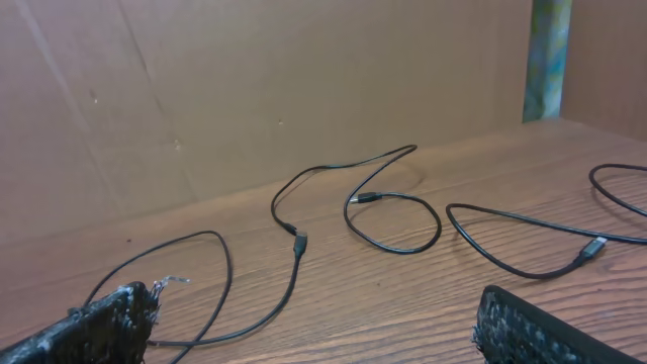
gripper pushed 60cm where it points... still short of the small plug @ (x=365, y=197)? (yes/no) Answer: no
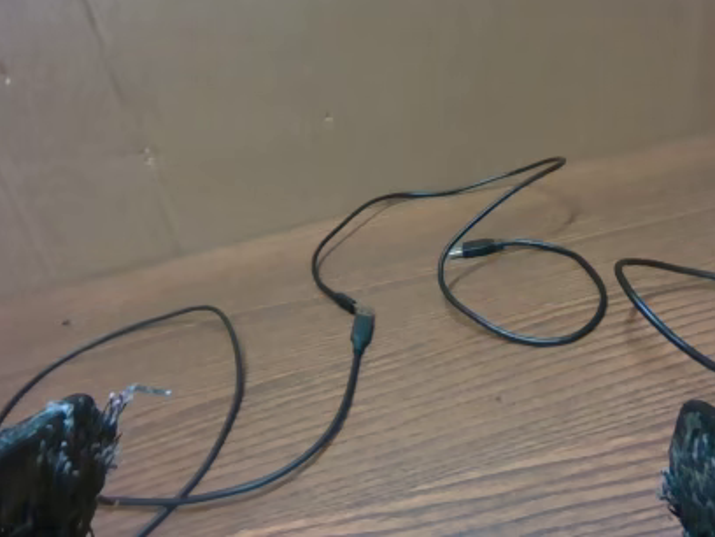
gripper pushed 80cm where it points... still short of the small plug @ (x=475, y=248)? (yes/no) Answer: no
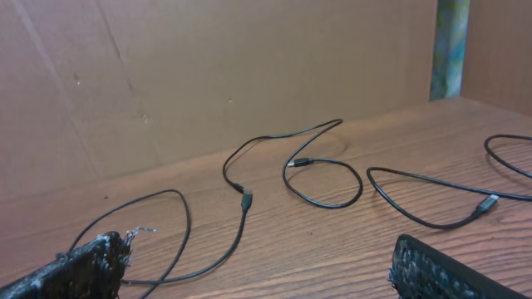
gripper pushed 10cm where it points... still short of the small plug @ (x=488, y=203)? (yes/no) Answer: yes
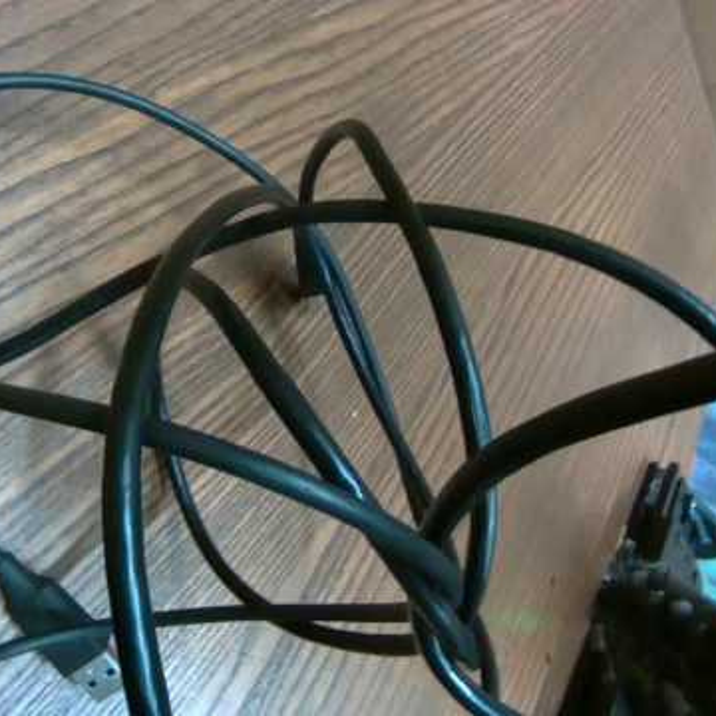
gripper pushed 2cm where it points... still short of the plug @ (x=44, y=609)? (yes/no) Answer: yes
